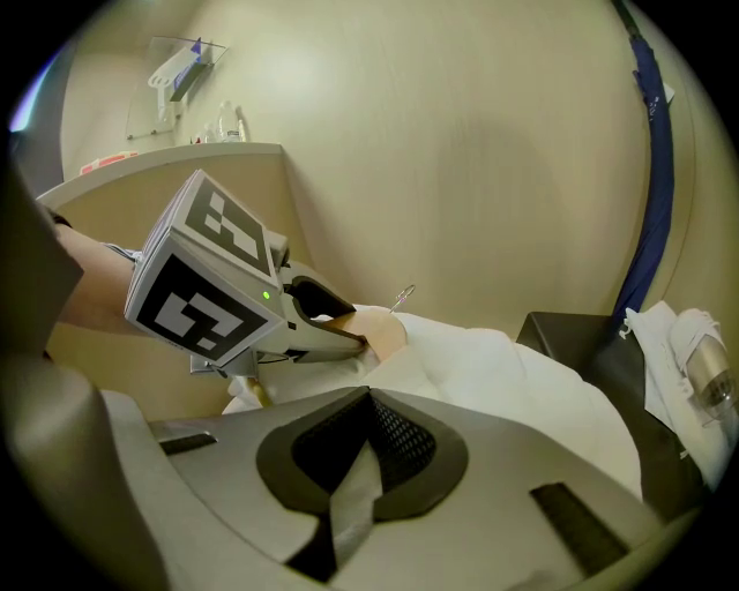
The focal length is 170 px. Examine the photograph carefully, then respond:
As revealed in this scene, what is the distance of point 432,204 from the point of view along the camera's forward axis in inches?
12.05

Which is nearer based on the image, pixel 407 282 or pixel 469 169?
pixel 469 169

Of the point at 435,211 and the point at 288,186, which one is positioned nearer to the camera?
the point at 435,211

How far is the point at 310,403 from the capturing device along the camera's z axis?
0.083m

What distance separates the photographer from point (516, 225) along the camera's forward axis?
259 millimetres

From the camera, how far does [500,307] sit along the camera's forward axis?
0.354 metres

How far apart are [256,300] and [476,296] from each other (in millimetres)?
420

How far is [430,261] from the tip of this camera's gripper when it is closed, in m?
0.330

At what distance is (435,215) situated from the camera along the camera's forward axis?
1.032 ft

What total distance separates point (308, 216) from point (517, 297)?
54.2 cm

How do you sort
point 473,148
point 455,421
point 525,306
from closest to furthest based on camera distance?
1. point 455,421
2. point 473,148
3. point 525,306

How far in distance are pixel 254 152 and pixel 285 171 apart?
0.095 m

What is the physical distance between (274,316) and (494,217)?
377 millimetres

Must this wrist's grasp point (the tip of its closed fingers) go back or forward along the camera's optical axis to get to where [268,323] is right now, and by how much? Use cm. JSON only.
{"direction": "back", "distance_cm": 2.2}

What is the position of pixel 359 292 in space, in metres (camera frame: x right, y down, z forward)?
(-0.029, -0.017, 0.496)

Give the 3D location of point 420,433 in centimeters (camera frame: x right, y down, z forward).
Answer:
(2.3, 6.0, 6.4)

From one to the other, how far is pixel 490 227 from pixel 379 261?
253 millimetres

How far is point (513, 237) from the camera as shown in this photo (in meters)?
0.272

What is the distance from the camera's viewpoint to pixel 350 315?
21.1 centimetres

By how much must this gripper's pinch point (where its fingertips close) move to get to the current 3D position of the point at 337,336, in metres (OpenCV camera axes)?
(-0.024, -0.017, 0.056)

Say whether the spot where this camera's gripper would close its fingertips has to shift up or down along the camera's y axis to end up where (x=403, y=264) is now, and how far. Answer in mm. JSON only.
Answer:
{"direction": "up", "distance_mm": 133}

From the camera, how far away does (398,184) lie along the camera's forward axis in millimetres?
306

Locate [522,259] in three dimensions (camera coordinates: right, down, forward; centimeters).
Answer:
(30.9, -8.0, 28.3)

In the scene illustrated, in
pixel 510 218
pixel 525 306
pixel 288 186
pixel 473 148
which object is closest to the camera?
pixel 473 148

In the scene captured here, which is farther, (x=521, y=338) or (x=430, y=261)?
(x=430, y=261)

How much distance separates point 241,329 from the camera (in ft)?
0.267

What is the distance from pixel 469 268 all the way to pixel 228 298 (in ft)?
1.307
